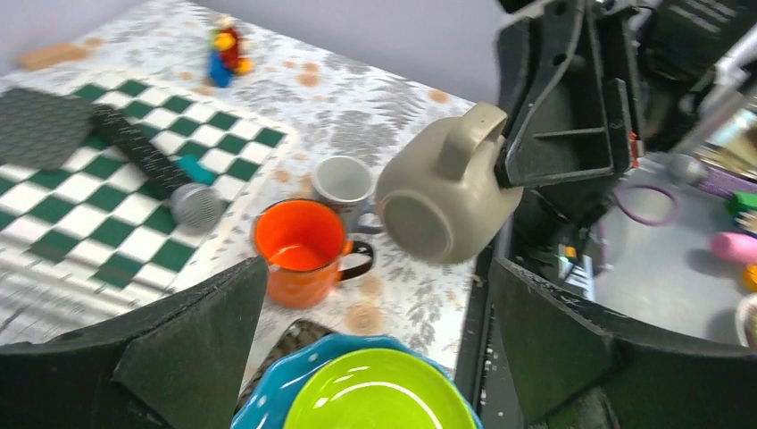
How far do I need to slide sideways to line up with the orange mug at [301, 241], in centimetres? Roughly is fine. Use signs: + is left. 9
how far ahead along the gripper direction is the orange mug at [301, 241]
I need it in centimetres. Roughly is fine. 18
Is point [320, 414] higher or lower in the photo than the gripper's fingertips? lower
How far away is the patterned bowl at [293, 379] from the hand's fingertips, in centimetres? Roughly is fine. 20
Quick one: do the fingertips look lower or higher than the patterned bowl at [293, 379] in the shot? higher
